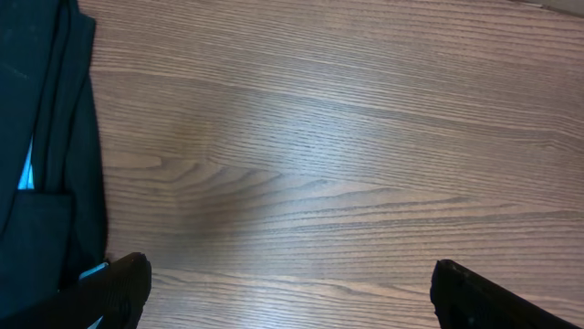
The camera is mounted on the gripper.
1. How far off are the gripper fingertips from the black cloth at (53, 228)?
29.6 cm
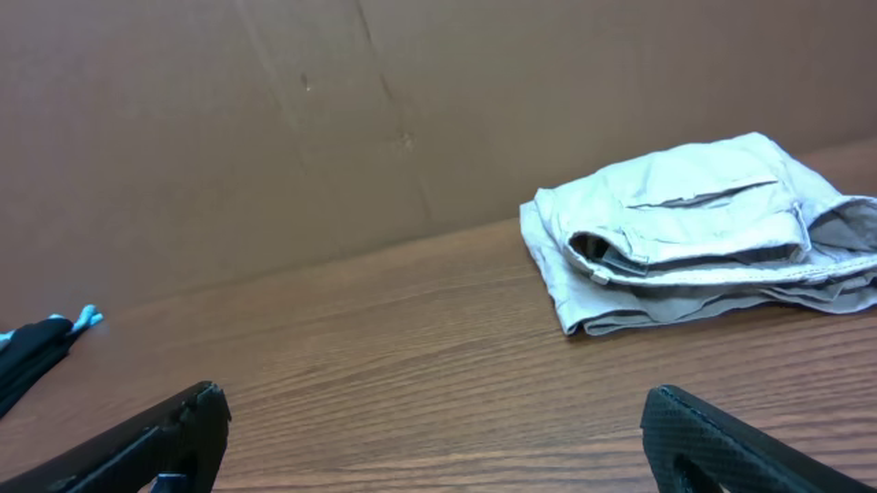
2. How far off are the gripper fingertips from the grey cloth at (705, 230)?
37.4 cm
